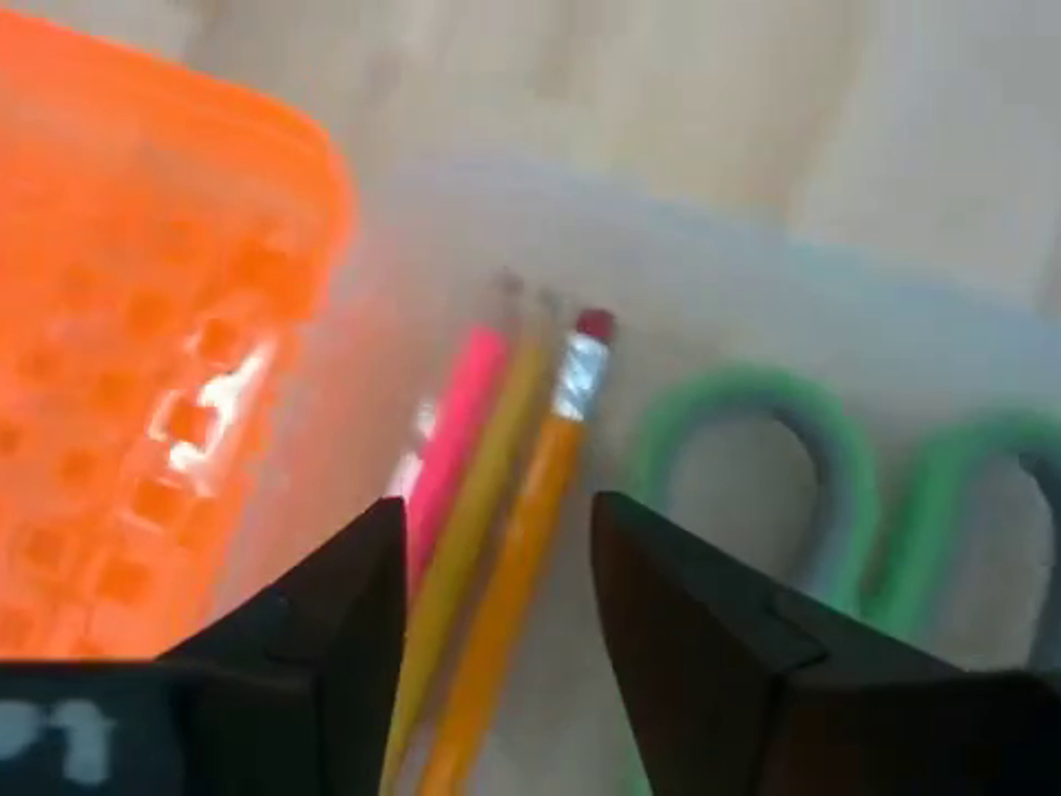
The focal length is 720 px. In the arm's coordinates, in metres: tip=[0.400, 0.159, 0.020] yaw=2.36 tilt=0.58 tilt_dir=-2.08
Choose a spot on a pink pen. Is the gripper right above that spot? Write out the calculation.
Pink pen: pixel (454, 452)
Going straight down, the gripper lands at: (515, 533)
Offset right in the picture ≈ -0.011 m
Offset up in the picture ≈ 0.015 m
Picture right, in the arm's axes = (cos(yaw), sin(yaw)) = (cos(2.36), sin(2.36)) = (-0.710, 0.704)
Picture up, in the arm's axes = (-sin(yaw), cos(yaw)) = (-0.704, -0.710)
Move = offset right × picture right + offset up × picture up = -0.011 × (-0.710, 0.704) + 0.015 × (-0.704, -0.710) = (-0.003, -0.018) m
Goal = tip + move = (0.400, 0.159) + (-0.003, -0.018) = (0.397, 0.141) m
Length of the move = √((-0.003)² + (-0.018)²) = 0.018 m
Lined up (within 0.02 m)? 0.018 < 0.02, so yes
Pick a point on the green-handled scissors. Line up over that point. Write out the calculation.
Green-handled scissors: pixel (852, 491)
Going straight down, the gripper lands at: (515, 533)
Offset right in the picture ≈ 0.057 m
Offset up in the picture ≈ 0.007 m
Picture right, in the arm's axes = (cos(yaw), sin(yaw)) = (cos(2.36), sin(2.36)) = (-0.710, 0.704)
Picture up, in the arm's axes = (-sin(yaw), cos(yaw)) = (-0.704, -0.710)
Move = offset right × picture right + offset up × picture up = 0.057 × (-0.710, 0.704) + 0.007 × (-0.704, -0.710) = (-0.045, 0.035) m
Goal = tip + move = (0.400, 0.159) + (-0.045, 0.035) = (0.355, 0.194) m
Length of the move = √((-0.045)² + 0.035²) = 0.057 m
Lined up before the move (within 0.02 m)? 0.057 ≥ 0.02, so no
